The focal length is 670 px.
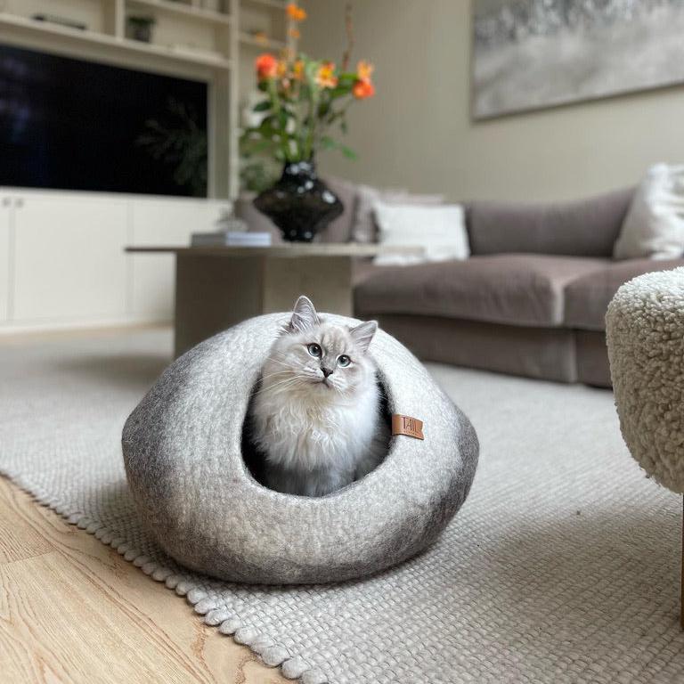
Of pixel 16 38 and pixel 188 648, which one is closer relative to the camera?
pixel 188 648

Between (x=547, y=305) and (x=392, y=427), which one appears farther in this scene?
(x=547, y=305)

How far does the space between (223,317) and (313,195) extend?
552mm

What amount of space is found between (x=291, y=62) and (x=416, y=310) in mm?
1131

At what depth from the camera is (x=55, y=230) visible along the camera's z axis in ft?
14.0

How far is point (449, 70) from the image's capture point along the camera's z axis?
430 centimetres

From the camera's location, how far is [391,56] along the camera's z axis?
4656mm

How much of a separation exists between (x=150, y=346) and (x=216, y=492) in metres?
2.63

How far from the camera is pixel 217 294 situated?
248cm

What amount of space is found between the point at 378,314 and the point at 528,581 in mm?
2225

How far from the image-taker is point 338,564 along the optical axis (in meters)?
0.94

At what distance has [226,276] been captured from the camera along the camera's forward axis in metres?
2.46

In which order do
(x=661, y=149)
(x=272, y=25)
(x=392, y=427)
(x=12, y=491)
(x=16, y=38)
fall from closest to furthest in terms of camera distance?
(x=392, y=427)
(x=12, y=491)
(x=661, y=149)
(x=16, y=38)
(x=272, y=25)

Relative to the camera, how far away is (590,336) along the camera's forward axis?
2479 millimetres

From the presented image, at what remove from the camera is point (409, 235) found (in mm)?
3506

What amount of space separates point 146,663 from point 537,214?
3077mm

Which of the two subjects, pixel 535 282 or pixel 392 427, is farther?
pixel 535 282

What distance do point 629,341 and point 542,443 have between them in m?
0.98

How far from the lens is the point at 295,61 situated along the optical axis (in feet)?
8.20

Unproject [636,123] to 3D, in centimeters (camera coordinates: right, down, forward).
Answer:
(152, -113, 346)

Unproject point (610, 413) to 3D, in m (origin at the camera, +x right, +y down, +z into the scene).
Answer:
(0.84, 0.23, 2.10)

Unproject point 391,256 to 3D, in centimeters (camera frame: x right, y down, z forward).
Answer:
(26, -45, 353)

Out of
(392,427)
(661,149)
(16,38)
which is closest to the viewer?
(392,427)
